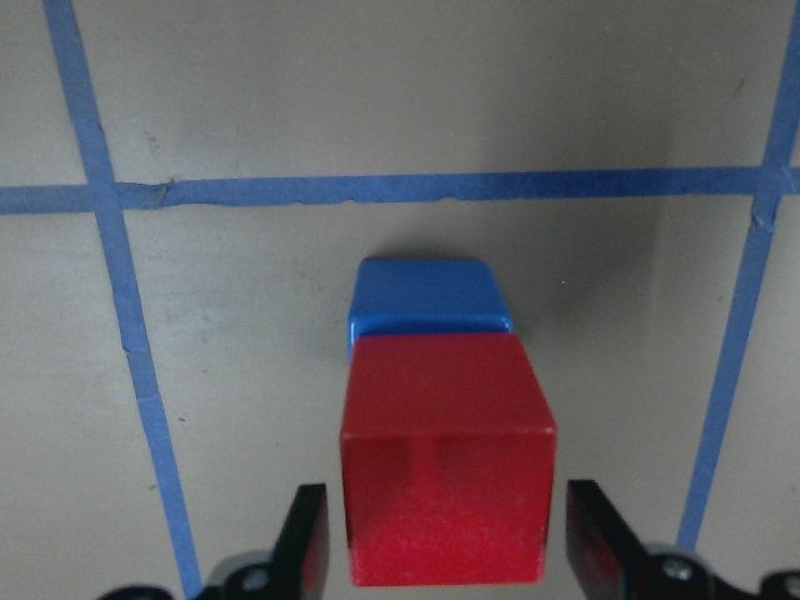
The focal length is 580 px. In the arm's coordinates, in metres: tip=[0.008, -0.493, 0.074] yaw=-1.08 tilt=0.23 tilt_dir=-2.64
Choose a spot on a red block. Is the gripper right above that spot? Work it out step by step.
Red block: at (448, 425)
Where the gripper would land: (445, 509)
Offset right in the picture ≈ -0.001 m
Offset up in the picture ≈ 0.037 m
Picture right, in the arm's axes = (cos(yaw), sin(yaw)) = (cos(-1.08), sin(-1.08)) = (0.471, -0.882)
Picture up, in the arm's axes = (-sin(yaw), cos(yaw)) = (0.882, 0.471)
Move = offset right × picture right + offset up × picture up = -0.001 × (0.471, -0.882) + 0.037 × (0.882, 0.471) = (0.032, 0.018) m
Target = tip + move = (0.008, -0.493) + (0.032, 0.018) = (0.040, -0.475) m
Length of the move = √(0.032² + 0.018²) = 0.037 m
Lined up (within 0.02 m)? 0.037 ≥ 0.02, so no
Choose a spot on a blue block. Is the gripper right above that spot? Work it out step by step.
Blue block: at (401, 296)
Where the gripper would land: (445, 509)
Offset right in the picture ≈ -0.011 m
Offset up in the picture ≈ 0.047 m
Picture right, in the arm's axes = (cos(yaw), sin(yaw)) = (cos(-1.08), sin(-1.08)) = (0.471, -0.882)
Picture up, in the arm's axes = (-sin(yaw), cos(yaw)) = (0.882, 0.471)
Move = offset right × picture right + offset up × picture up = -0.011 × (0.471, -0.882) + 0.047 × (0.882, 0.471) = (0.036, 0.032) m
Target = tip + move = (0.008, -0.493) + (0.036, 0.032) = (0.044, -0.461) m
Length of the move = √(0.036² + 0.032²) = 0.048 m
Lined up (within 0.02 m)? 0.048 ≥ 0.02, so no
